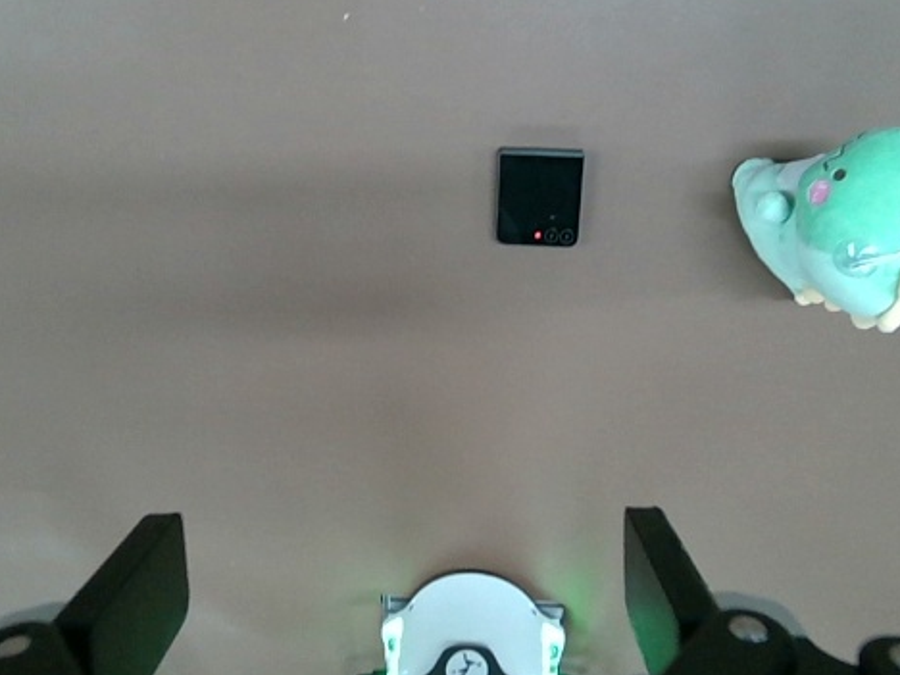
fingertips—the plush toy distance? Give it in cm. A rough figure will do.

41 cm

